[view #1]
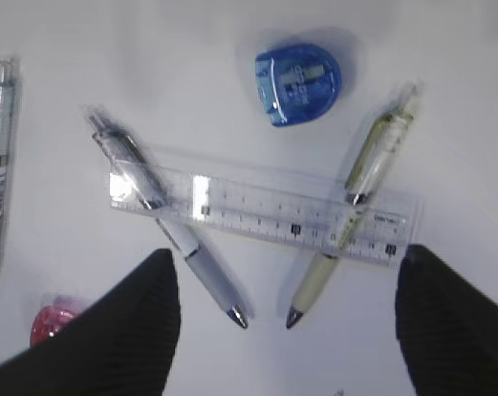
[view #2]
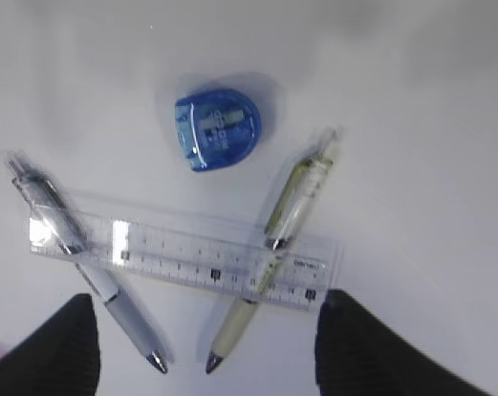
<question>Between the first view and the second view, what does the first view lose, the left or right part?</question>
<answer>right</answer>
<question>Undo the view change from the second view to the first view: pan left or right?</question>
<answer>right</answer>
